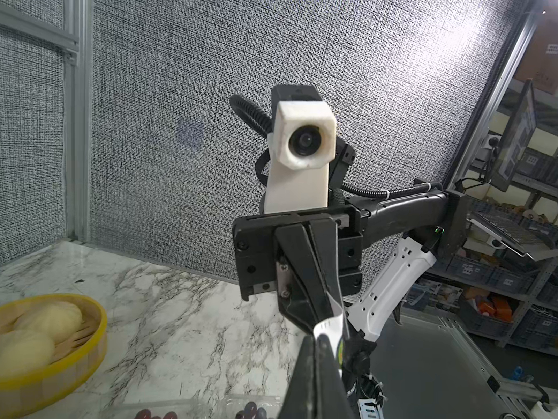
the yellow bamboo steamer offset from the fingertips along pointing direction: 120 mm
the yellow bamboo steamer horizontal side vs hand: left
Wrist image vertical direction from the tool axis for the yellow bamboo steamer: down
